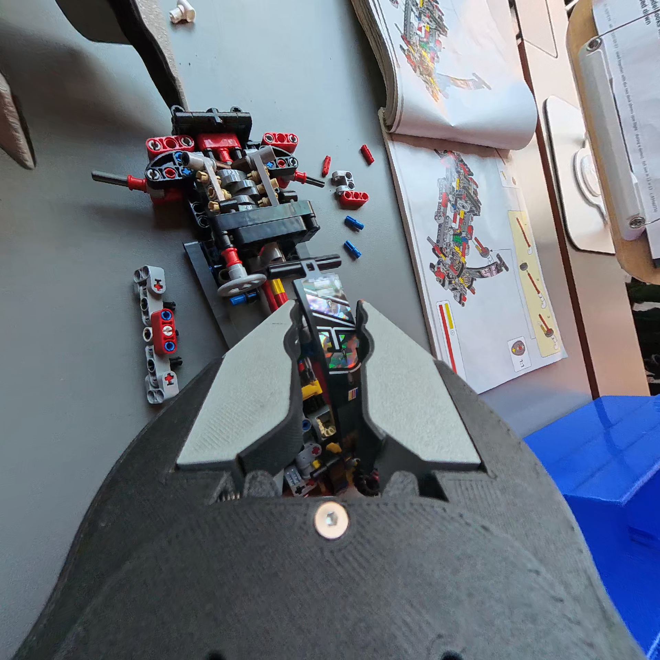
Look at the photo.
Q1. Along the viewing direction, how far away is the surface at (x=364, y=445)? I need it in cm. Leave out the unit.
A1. 7.6

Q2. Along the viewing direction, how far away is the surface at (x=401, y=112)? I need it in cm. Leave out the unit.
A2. 23.1

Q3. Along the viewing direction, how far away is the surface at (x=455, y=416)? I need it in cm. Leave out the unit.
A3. 7.4

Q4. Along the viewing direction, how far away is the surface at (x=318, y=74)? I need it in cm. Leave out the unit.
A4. 22.5

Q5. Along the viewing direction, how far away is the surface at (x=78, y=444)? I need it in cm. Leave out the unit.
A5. 13.6

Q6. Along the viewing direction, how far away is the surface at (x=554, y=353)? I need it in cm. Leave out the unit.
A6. 31.4

